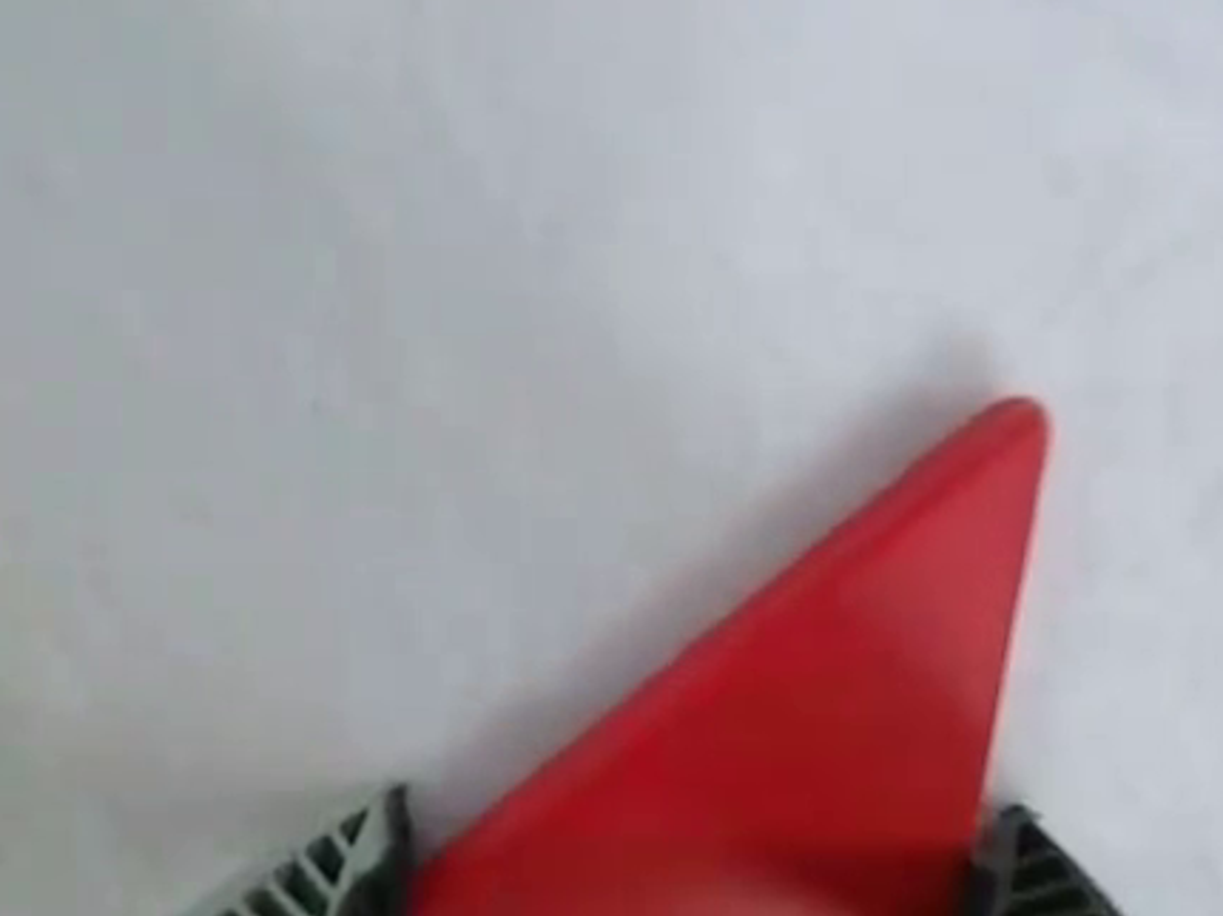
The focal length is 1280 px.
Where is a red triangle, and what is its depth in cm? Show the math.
Location: (703, 908)
Endpoints: (539, 773), (964, 855)
Apparent size = sqrt((964 - 539)^2 + (855 - 773)^2) = 433 px
True size: about 3.9 cm
Depth = focal length * true size / apparent size = 1280 * 3.9 / 433 = 11.5 cm
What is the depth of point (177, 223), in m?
0.100
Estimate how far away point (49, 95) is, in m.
0.097
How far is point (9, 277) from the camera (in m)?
0.101
